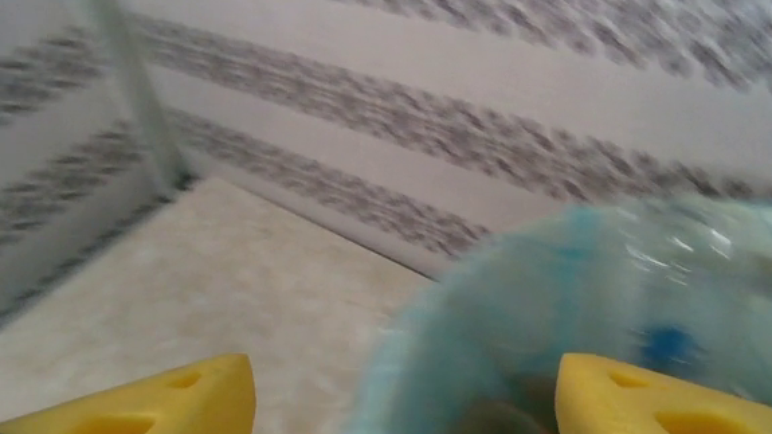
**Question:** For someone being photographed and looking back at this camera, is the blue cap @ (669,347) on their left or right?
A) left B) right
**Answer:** A)

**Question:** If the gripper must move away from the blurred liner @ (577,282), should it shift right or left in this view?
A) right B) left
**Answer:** B)

